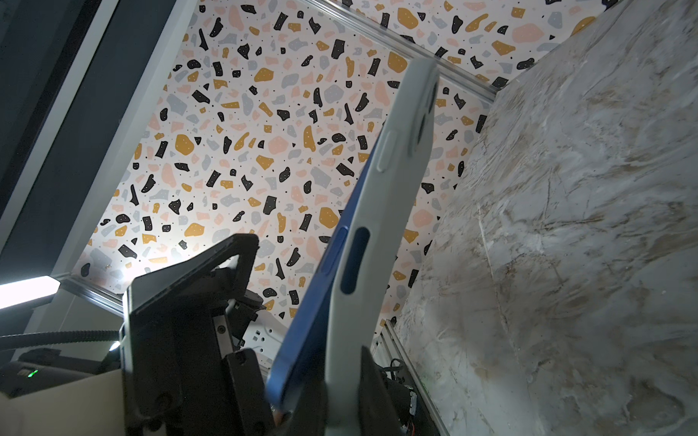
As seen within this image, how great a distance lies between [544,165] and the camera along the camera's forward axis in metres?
0.437

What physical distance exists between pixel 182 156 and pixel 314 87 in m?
0.463

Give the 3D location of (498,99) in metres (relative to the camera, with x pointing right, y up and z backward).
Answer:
(0.420, 0.314, -0.731)

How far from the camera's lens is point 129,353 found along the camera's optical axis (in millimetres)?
134

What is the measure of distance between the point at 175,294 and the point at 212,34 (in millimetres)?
938

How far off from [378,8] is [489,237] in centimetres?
65.4

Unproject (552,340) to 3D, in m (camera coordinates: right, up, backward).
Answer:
(0.232, -0.131, -0.302)

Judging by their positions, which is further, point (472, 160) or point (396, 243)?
point (472, 160)

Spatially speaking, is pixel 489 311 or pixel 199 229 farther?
pixel 199 229

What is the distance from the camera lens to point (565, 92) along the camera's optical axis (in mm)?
468

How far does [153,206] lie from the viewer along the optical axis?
78.8 centimetres

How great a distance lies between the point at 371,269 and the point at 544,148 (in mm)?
515

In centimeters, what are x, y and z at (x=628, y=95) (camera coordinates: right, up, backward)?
(36.7, 15.2, -34.5)

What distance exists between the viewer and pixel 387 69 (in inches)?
31.69

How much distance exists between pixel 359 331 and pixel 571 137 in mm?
498

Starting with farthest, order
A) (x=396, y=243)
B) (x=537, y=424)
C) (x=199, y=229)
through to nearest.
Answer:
(x=199, y=229) → (x=537, y=424) → (x=396, y=243)

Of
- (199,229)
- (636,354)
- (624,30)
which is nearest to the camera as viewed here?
(636,354)

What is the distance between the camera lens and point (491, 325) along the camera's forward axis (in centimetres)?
39.8

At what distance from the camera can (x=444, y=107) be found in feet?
2.667

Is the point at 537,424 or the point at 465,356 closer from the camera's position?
the point at 537,424

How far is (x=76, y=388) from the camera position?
0.420 feet

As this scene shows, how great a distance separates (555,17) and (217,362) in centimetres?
79.6

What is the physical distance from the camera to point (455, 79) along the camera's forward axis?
79.2cm
